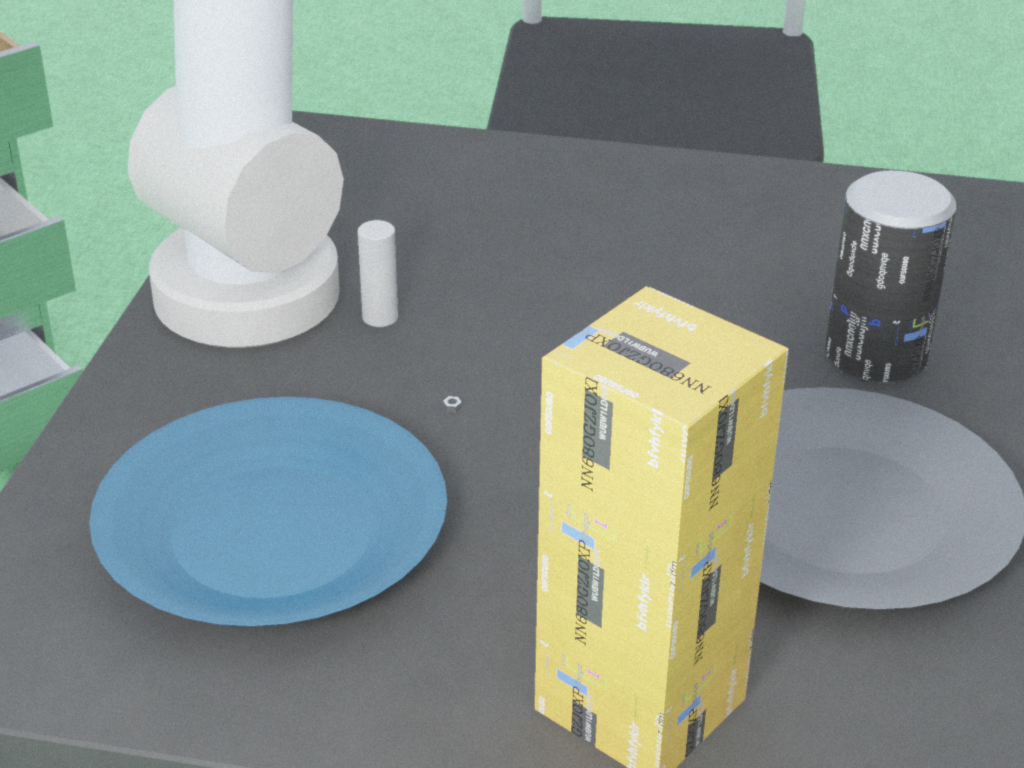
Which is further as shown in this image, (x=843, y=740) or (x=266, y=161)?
(x=266, y=161)

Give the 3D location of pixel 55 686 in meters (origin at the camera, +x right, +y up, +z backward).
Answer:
(-0.233, -0.154, -0.878)

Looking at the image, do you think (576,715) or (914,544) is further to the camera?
(914,544)

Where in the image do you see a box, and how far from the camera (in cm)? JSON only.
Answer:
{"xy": [652, 524], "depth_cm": 74.2}

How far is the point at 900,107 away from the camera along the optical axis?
3319 mm

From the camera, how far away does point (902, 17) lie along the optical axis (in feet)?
12.00

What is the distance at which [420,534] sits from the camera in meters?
0.94

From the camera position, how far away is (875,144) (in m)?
3.20

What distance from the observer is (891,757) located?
2.769ft

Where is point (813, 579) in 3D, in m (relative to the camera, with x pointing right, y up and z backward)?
(0.163, -0.106, -0.931)

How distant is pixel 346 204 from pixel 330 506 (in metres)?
0.35

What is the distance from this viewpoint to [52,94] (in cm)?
333.7

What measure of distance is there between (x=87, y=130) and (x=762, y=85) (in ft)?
4.67

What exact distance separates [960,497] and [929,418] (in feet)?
0.21

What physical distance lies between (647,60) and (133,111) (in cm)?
125.4

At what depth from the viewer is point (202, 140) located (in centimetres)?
106.6

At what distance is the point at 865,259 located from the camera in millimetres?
1046

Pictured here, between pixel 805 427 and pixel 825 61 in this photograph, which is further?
pixel 825 61
